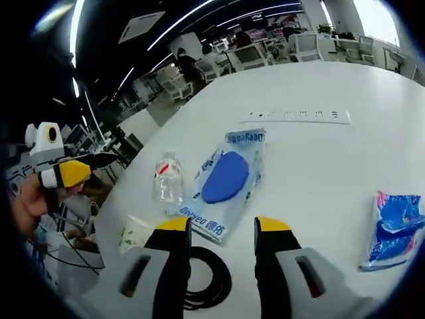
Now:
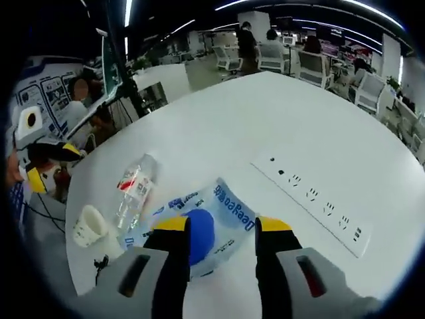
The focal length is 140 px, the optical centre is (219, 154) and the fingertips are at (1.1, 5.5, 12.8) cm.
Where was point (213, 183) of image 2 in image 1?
[223, 140]
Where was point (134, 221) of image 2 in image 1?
[180, 195]
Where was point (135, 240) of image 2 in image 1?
[189, 207]
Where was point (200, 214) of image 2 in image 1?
[228, 155]
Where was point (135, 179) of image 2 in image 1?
[168, 163]
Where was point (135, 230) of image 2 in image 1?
[184, 200]
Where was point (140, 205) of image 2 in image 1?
[179, 182]
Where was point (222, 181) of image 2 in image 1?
[228, 133]
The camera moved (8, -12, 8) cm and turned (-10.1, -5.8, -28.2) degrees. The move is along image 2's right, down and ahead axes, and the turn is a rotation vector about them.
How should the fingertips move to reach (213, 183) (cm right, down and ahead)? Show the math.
In image 1: (223, 140)
Lens distortion: small
Corrected for the turn = (223, 140) rotated by (10.1, 5.8, 28.2) degrees = (250, 122)
Disparity in y = 122 - 183 = -61 px
Pixels from centre = 122 - 154 = -32 px
Depth = (focal length * move down - pixels from centre * move ahead) / disparity = (140 * (-12) - (-32) * 8) / (-61) = (-1680 - (-256)) / (-61) = -1424 / (-61) = 23.3 cm
Right of the camera = (x - centre x) * depth / focal length = (213 - 219) * 23.3 / 140 = -1.0 cm
Down from the camera = (y - centre y) * depth / focal length = (183 - 154) * 23.3 / 140 = 4.8 cm
Offset = (right, down, depth) - fingertips = (-1.0, 4.8, 23.3) - (1.1, 5.5, 12.8) = (-2.1, -0.7, 10.5) cm
If I closed now, would that point be between the fingertips? no
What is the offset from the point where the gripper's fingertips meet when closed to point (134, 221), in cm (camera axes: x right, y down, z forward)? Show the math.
In image 1: (180, 195)
Lens distortion: too large to triangulate
Depth by eye: about 19.0 cm
Right of the camera: about -14.9 cm
Down from the camera: about 11.7 cm
Offset = (right, down, depth) - fingertips = (-14.9, 11.7, 19.0) - (1.1, 5.5, 12.8) = (-16.0, 6.2, 6.2) cm
If I closed now, would that point be between the fingertips? no
